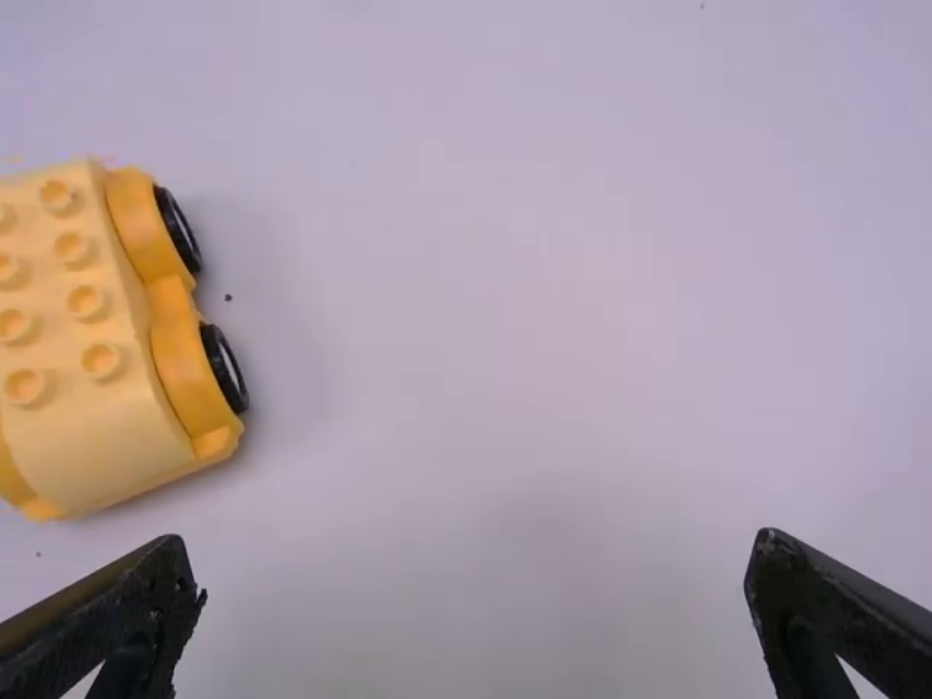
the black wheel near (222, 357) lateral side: left
